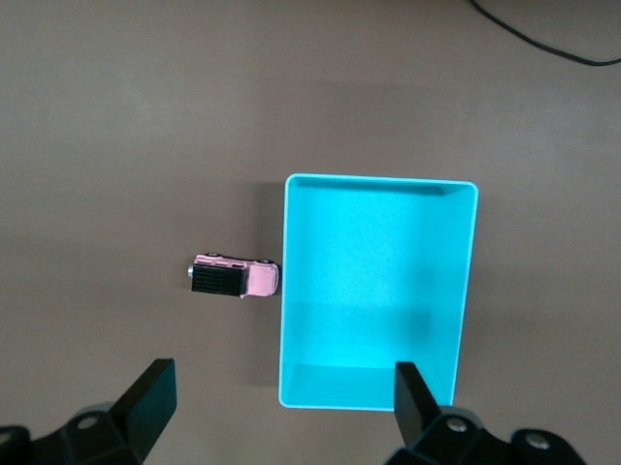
How far is the bin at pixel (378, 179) from the fingertips, broken down into sideways, up-down and forward-back?
Options: right 91 millimetres; up 91 millimetres; forward 286 millimetres | left 91 millimetres; down 91 millimetres; forward 286 millimetres | left 91 millimetres; up 91 millimetres; forward 286 millimetres | right 91 millimetres; down 91 millimetres; forward 286 millimetres
Answer: right 91 millimetres; up 91 millimetres; forward 286 millimetres
Please estimate the fingertips' distance from the jeep.
Options: 197 millimetres | 381 millimetres
Answer: 381 millimetres
